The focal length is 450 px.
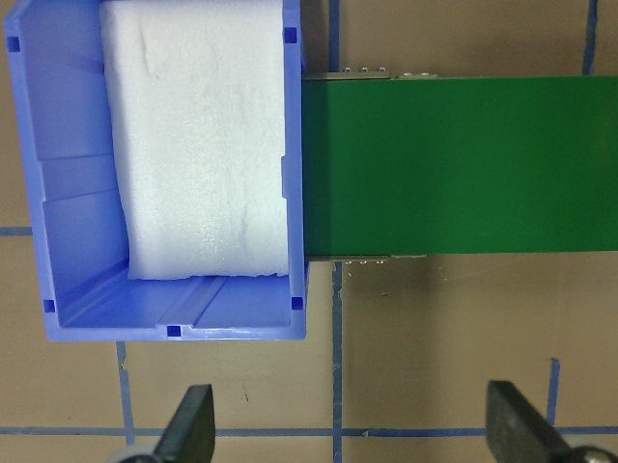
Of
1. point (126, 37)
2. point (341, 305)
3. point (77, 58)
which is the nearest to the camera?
point (77, 58)

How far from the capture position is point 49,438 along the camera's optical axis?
52.6 cm

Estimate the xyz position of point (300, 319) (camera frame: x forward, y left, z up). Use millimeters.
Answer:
(343, 8, -66)

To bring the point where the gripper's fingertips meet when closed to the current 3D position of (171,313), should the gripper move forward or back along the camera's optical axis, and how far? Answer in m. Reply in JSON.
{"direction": "forward", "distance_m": 0.211}

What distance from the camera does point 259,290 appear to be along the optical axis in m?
0.416

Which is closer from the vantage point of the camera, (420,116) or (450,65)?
(420,116)

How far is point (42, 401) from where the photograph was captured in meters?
0.516

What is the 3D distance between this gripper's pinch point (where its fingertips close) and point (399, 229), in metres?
0.248

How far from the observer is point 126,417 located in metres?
0.517

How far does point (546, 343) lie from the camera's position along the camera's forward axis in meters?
0.488

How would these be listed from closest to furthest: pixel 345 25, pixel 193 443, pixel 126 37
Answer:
pixel 193 443, pixel 126 37, pixel 345 25

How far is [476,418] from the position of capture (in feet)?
1.664

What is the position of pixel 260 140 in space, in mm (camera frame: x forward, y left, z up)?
(415, 48, 86)

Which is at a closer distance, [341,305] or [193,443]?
[193,443]

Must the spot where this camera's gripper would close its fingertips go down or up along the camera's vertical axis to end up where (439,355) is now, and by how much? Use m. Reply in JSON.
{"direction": "down", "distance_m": 0.077}

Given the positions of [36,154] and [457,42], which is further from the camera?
[457,42]

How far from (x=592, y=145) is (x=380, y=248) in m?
0.198

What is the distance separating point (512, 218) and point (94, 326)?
1.171 feet

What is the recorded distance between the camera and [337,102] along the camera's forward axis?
37.2 cm

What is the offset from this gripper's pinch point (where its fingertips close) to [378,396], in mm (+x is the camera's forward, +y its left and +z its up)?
(344, -62, -127)

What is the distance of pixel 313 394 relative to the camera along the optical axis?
0.506 meters

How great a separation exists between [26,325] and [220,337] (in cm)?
29.4

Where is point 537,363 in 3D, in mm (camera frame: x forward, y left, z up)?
(493, -249, -143)

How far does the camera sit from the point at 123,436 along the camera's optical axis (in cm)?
52.3

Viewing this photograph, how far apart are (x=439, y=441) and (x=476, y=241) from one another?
262mm

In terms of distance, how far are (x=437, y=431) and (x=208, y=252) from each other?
331 millimetres

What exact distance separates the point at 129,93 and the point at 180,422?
364 mm
